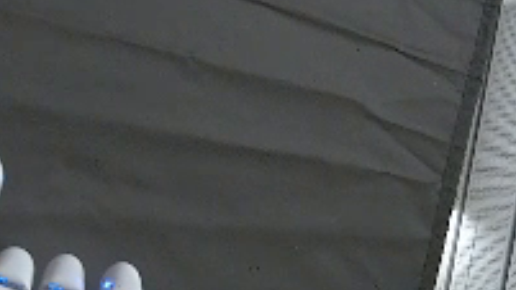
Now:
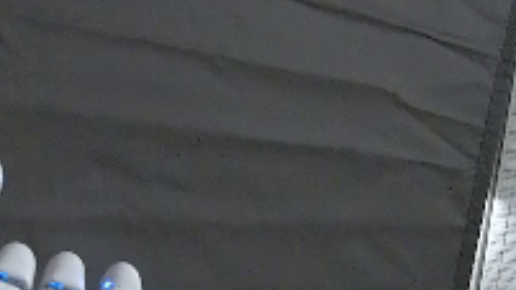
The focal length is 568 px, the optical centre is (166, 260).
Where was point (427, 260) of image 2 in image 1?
[392, 271]
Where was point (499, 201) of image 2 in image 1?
[467, 216]
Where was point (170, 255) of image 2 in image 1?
[135, 256]
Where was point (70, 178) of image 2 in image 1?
[35, 174]
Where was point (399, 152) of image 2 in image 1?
[367, 163]
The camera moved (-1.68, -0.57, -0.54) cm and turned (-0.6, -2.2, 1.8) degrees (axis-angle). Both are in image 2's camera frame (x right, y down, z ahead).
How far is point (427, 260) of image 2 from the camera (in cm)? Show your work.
Same point in image 1: (392, 271)
Lens distortion: small
With the camera's turn undone = (392, 271) rotated by (0.6, 2.2, -1.8) degrees = (418, 258)
Parallax in x = 418 − 427 = -9 px, too small to triangulate
Depth ≈ 88.5 cm
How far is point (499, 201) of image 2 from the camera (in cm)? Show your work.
Same point in image 1: (467, 216)
Lens distortion: small
With the camera's turn undone = (467, 216) rotated by (0.6, 2.2, -1.8) degrees = (494, 199)
Parallax in x = 494 − 499 = -5 px, too small to triangulate
Depth ≈ 169.9 cm
